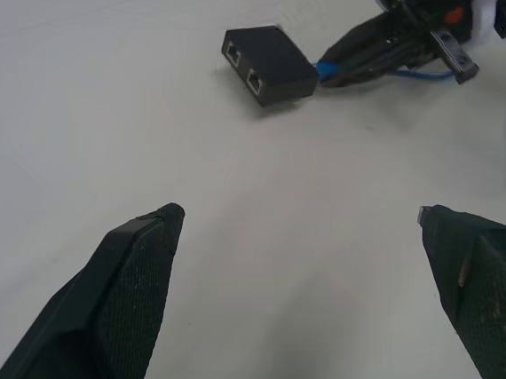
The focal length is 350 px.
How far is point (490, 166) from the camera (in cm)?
26.6
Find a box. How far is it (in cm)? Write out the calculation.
Position in the image: (269, 61)
Edge pixels: (245, 28), (296, 99)
Apparent size = √((296 − 245)² + (99 − 28)²) = 87 px
Actual size ≈ 6.3 cm
Depth = focal length × actual size ÷ apparent size = 350 × 6.3 ÷ 87 = 25.3 cm
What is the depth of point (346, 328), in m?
0.162
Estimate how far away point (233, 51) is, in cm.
23.5
